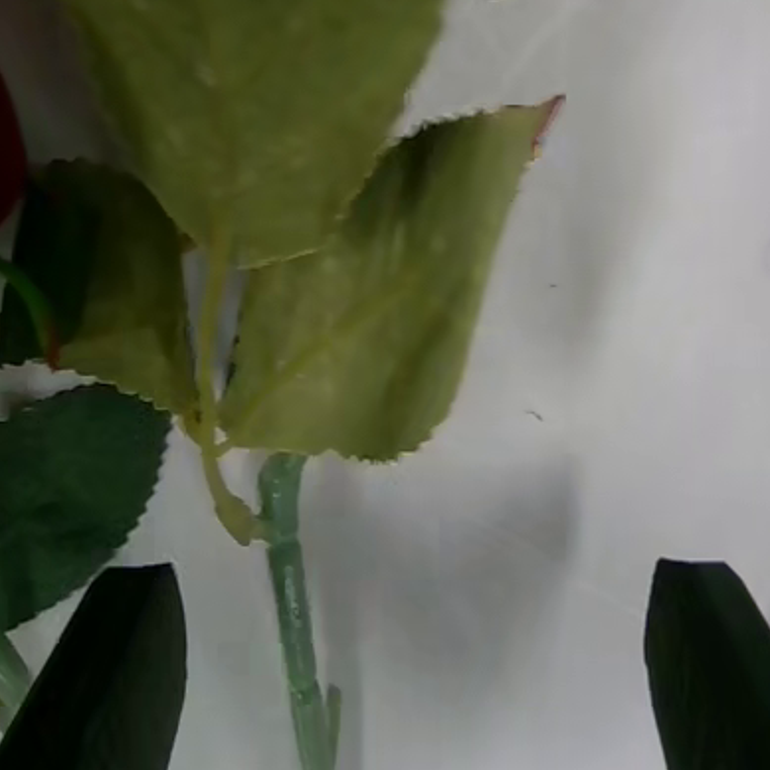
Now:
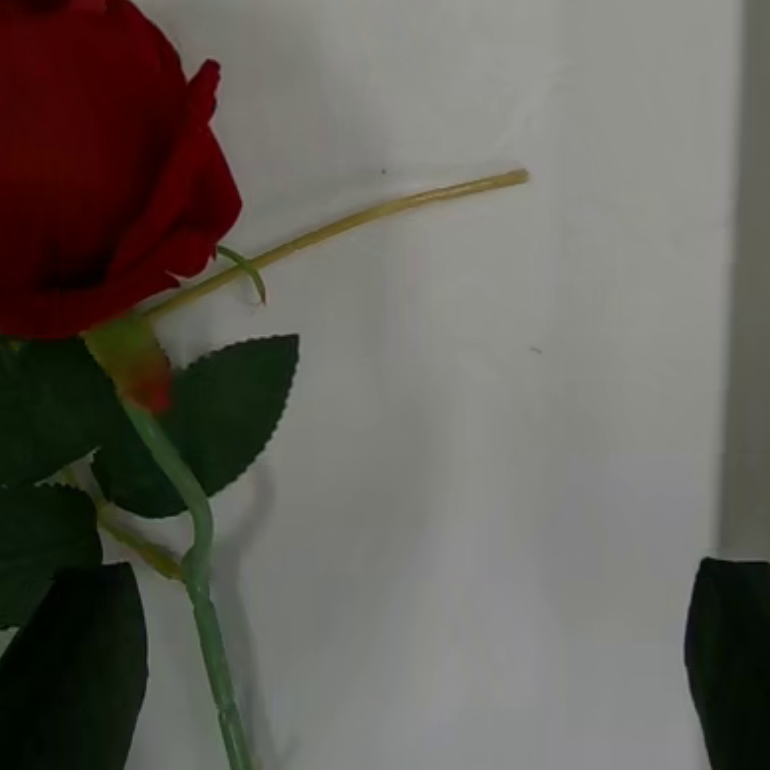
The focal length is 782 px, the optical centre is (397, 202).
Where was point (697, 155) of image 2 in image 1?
out of view
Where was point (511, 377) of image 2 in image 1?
[493, 453]
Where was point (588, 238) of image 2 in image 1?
[625, 250]
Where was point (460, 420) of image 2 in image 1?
[413, 513]
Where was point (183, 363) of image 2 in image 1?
out of view
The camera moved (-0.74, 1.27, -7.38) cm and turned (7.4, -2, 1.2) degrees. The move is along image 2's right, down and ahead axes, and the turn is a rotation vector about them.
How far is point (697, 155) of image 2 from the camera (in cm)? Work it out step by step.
Match in image 1: out of view, so can't triangulate
Depth ≈ 18.5 cm
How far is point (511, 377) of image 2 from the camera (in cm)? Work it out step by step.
Match in image 1: (493, 453)
Lens distortion: small
Without the rotation = (493, 453) rotated by (-7.4, 2, -1.2) degrees = (533, 569)
Disparity in y = 569 - 377 = 192 px
Pixels from centre = 569 - 202 = 367 px
Depth = (focal length · move down - pixels from centre · move ahead) / disparity = (782 · 1.27 - 367 · (-7.38)) / 192 = (993.14 - (-2708.46)) / 192 = 3701.6 / 192 = 19.3 cm
